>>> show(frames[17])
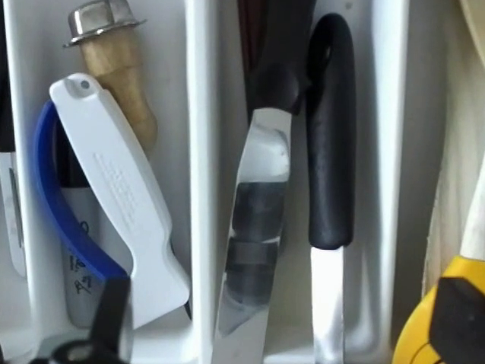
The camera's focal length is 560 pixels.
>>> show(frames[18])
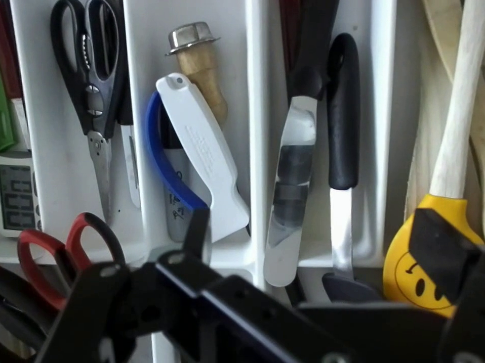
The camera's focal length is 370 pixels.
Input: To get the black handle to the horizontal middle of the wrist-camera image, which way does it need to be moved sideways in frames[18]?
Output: left
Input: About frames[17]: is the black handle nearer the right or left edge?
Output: right
